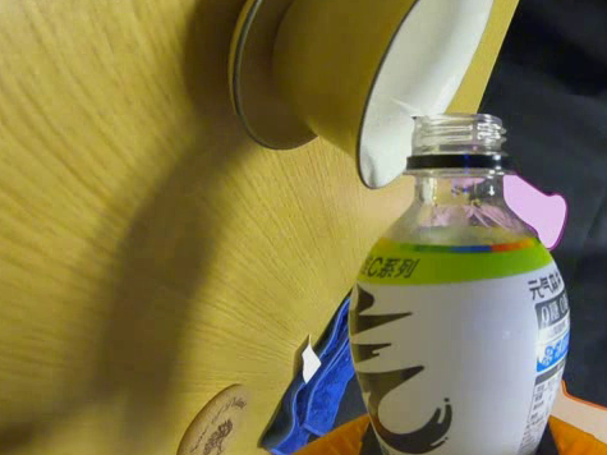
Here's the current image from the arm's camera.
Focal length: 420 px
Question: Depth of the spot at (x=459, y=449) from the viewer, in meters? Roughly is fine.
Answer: 0.08 m.

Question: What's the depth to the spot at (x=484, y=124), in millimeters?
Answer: 91 mm.

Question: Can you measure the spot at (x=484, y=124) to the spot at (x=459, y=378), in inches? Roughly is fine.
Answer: 3 in.

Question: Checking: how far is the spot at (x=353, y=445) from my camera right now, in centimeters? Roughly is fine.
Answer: 11 cm.

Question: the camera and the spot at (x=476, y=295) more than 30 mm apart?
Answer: Yes.

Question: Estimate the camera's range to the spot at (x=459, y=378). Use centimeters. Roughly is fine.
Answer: 8 cm.

